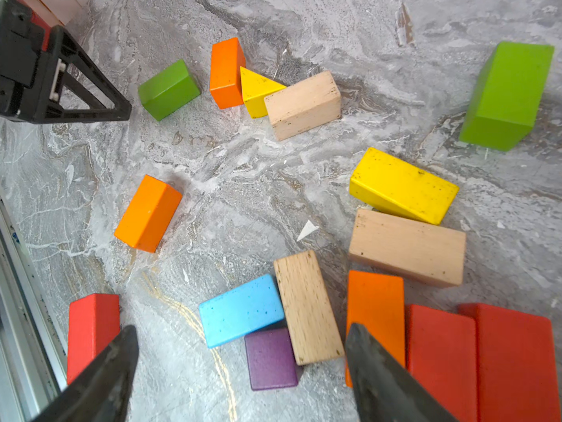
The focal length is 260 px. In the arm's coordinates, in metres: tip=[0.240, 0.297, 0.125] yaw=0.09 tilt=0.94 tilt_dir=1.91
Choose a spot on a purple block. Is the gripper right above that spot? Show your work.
Purple block: at (270, 359)
Going straight down, the gripper lands at: (287, 332)
Gap right in the image ≈ -0.012 m
Gap up in the image ≈ -0.015 m
Image right, in the arm's axes = (cos(yaw), sin(yaw)) = (cos(0.09), sin(0.09)) = (0.996, 0.090)
Image up, in the arm's axes = (-sin(yaw), cos(yaw)) = (-0.090, 0.996)
Move = gap right × image right + gap up × image up = -0.012 × (0.996, 0.090) + (-0.015) × (-0.090, 0.996) = (-0.011, -0.016) m
Goal = tip + move = (0.240, 0.297) + (-0.011, -0.016) = (0.229, 0.281) m
Length of the move = √((-0.011)² + (-0.016)²) = 0.019 m
Lined up (within 0.02 m)? 0.019 < 0.02, so yes
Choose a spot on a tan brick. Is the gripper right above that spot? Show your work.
Tan brick: at (308, 309)
Going straight down, the gripper lands at: (287, 332)
Gap right in the image ≈ 0.014 m
Gap up in the image ≈ 0.012 m
Image right, in the arm's axes = (cos(yaw), sin(yaw)) = (cos(0.09), sin(0.09)) = (0.996, 0.090)
Image up, in the arm's axes = (-sin(yaw), cos(yaw)) = (-0.090, 0.996)
Move = gap right × image right + gap up × image up = 0.014 × (0.996, 0.090) + 0.012 × (-0.090, 0.996) = (0.013, 0.013) m
Goal = tip + move = (0.240, 0.297) + (0.013, 0.013) = (0.253, 0.310) m
Length of the move = √(0.013² + 0.013²) = 0.018 m
Lined up (within 0.02 m)? 0.018 < 0.02, so yes
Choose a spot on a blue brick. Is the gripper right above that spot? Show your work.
Blue brick: at (241, 310)
Going straight down, the gripper lands at: (287, 332)
Gap right in the image ≈ -0.031 m
Gap up in the image ≈ 0.012 m
Image right, in the arm's axes = (cos(yaw), sin(yaw)) = (cos(0.09), sin(0.09)) = (0.996, 0.090)
Image up, in the arm's axes = (-sin(yaw), cos(yaw)) = (-0.090, 0.996)
Move = gap right × image right + gap up × image up = -0.031 × (0.996, 0.090) + 0.012 × (-0.090, 0.996) = (-0.032, 0.009) m
Goal = tip + move = (0.240, 0.297) + (-0.032, 0.009) = (0.208, 0.306) m
Length of the move = √((-0.032)² + 0.009²) = 0.033 m
Lined up (within 0.02 m)? 0.033 ≥ 0.02, so no
